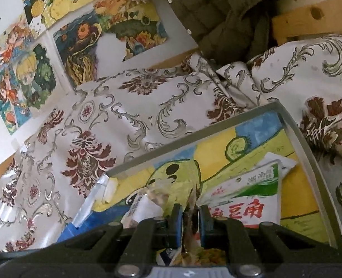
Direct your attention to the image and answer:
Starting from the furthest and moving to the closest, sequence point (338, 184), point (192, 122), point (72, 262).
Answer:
point (192, 122) > point (338, 184) > point (72, 262)

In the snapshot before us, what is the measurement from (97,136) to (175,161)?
0.26 metres

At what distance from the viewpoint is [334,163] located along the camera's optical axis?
0.459ft

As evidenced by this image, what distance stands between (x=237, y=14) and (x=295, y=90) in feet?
0.91

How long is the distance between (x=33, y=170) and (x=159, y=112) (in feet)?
1.35

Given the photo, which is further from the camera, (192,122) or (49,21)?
(49,21)

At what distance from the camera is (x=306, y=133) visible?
188 millimetres

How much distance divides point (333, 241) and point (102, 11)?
1.12 m

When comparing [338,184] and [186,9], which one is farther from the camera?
[186,9]

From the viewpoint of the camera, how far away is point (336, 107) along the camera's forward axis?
0.530 ft

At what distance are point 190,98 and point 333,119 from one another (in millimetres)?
360

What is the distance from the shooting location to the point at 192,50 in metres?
0.88

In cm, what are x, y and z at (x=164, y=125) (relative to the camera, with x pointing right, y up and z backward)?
(-1.4, 2.9, -44.2)

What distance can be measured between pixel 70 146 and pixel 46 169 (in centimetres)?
9.8

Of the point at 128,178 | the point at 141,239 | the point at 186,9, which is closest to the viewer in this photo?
the point at 141,239

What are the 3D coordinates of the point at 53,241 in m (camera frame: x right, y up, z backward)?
(-0.246, -0.198, -0.335)

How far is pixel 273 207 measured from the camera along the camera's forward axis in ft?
0.47

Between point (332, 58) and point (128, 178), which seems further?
point (128, 178)

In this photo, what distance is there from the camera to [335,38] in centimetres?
19.2

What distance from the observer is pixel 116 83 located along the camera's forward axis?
62.1 cm

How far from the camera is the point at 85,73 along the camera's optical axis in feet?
3.10

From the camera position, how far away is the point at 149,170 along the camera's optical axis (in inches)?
14.51

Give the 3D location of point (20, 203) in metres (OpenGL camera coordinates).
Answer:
(-0.451, -0.174, -0.473)
